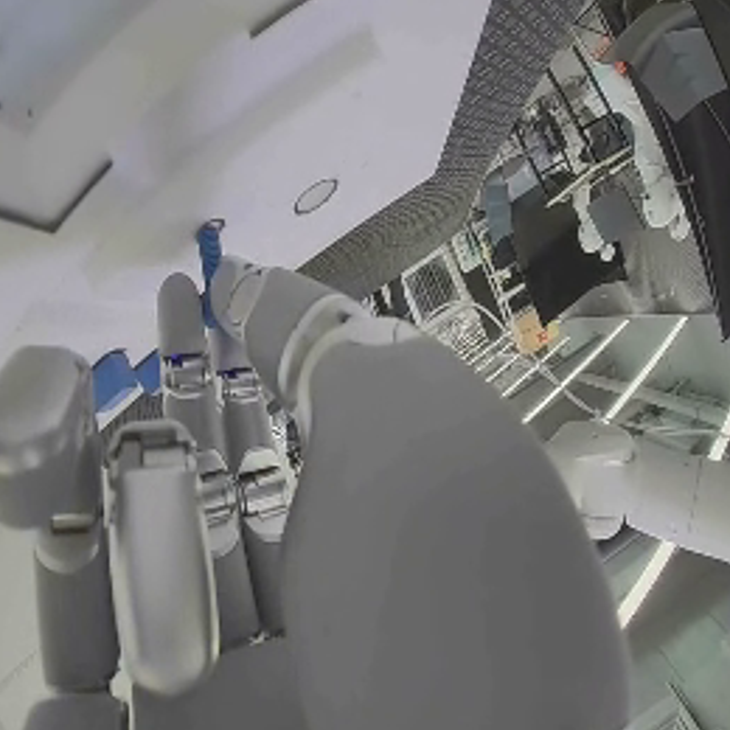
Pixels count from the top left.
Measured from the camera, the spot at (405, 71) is 12.7 cm away.
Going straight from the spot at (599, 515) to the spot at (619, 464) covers 5.5 cm.
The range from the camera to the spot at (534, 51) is 16.5 cm.
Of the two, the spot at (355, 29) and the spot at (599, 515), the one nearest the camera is the spot at (355, 29).
